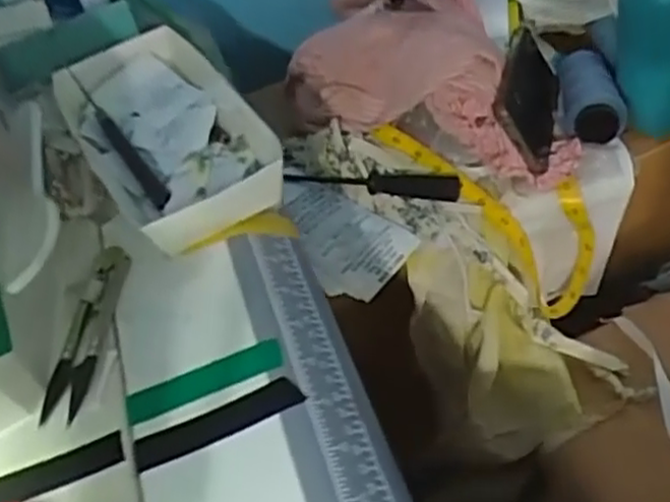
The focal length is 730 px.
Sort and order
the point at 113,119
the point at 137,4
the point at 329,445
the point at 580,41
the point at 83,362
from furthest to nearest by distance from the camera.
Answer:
the point at 580,41 > the point at 137,4 > the point at 113,119 > the point at 83,362 > the point at 329,445

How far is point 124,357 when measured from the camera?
0.369 meters

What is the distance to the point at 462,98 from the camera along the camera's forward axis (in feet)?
2.019

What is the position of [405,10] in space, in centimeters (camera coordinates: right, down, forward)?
(6.3, -21.6, 65.5)

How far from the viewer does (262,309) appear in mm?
379

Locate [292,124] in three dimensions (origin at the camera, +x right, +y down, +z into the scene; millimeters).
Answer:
(-42, -126, 732)

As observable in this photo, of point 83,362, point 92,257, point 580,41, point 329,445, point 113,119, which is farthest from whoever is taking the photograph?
point 580,41

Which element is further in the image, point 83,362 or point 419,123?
point 419,123

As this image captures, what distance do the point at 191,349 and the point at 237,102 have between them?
159 millimetres

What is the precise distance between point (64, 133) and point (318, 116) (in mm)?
291

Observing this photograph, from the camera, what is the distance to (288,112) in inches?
28.32

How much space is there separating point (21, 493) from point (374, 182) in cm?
39.3

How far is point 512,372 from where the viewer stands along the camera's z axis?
654 mm

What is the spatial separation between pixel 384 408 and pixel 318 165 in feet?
0.787

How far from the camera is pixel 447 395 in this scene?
703 mm

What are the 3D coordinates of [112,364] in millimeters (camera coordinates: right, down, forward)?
(-110, 56, 368)

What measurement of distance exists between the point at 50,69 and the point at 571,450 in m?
0.501

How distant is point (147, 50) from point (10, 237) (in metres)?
0.224

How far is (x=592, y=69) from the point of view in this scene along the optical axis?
649 mm

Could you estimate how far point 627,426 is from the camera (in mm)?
602

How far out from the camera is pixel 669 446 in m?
0.589

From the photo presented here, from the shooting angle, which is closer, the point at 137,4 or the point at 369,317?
the point at 137,4

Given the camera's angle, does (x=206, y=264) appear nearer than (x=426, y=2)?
Yes
